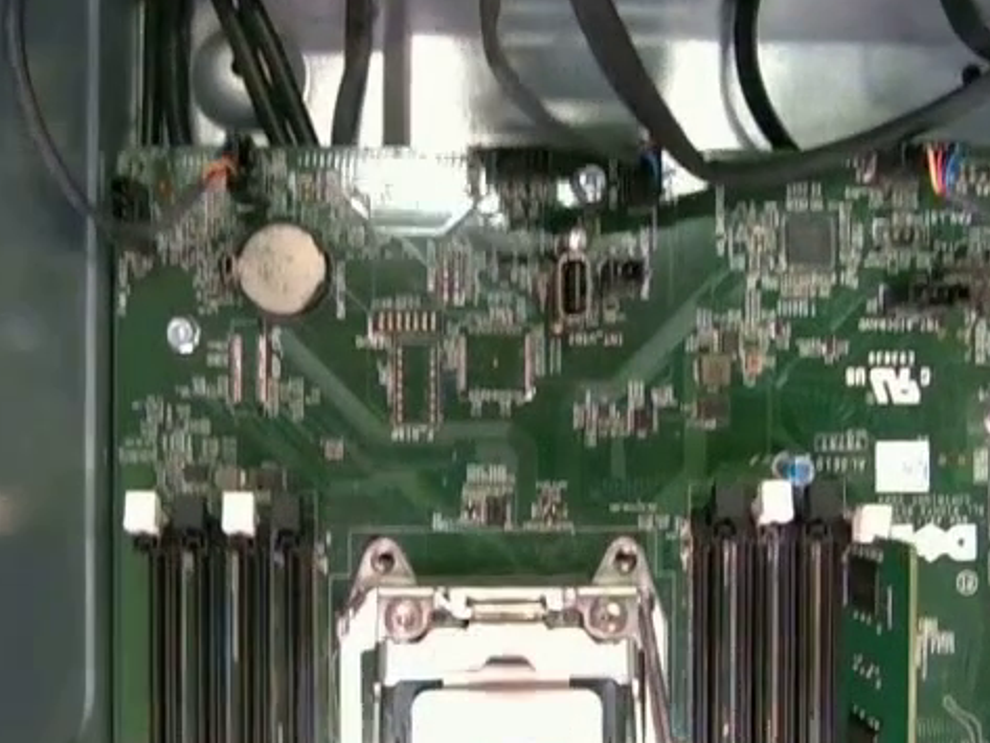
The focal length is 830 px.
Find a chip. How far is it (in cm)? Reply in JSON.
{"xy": [811, 231], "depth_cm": 19.7}
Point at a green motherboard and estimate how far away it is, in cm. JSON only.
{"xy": [842, 394], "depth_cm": 19.8}
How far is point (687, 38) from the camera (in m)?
0.211
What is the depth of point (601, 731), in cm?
18.8
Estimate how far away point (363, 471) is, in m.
0.195
